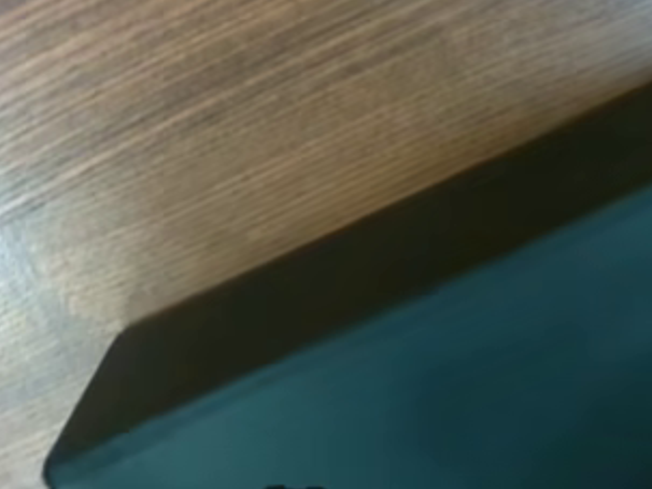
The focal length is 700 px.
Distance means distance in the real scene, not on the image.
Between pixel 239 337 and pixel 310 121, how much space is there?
0.07 meters

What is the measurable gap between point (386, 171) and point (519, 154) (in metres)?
0.04

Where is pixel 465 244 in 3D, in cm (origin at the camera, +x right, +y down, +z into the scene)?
(2.7, 0.0, 13.9)

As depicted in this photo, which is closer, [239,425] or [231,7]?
[239,425]

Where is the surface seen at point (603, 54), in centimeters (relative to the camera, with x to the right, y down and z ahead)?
(7.8, -5.3, 20.2)

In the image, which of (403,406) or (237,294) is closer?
(403,406)

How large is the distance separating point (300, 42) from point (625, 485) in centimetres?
13.4

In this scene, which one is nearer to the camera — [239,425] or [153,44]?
[239,425]

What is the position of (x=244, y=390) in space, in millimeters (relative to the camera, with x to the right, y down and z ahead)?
(-15, 26, 124)

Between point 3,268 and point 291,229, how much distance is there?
0.276ft

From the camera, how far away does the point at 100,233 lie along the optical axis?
7.82 inches

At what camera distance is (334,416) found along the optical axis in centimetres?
12.7

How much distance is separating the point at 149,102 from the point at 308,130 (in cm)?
4.5

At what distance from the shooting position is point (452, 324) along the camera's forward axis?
125 millimetres

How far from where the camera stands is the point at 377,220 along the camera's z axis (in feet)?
0.65

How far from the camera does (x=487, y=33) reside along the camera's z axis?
19.8 centimetres

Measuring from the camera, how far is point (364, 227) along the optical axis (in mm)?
194

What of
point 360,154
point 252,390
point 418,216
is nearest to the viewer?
point 252,390

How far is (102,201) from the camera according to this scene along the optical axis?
0.20 m

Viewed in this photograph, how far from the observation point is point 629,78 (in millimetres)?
204

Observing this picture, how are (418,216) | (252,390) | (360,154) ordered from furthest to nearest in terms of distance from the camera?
(360,154), (418,216), (252,390)

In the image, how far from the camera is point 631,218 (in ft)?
0.41

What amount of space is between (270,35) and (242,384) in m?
0.11
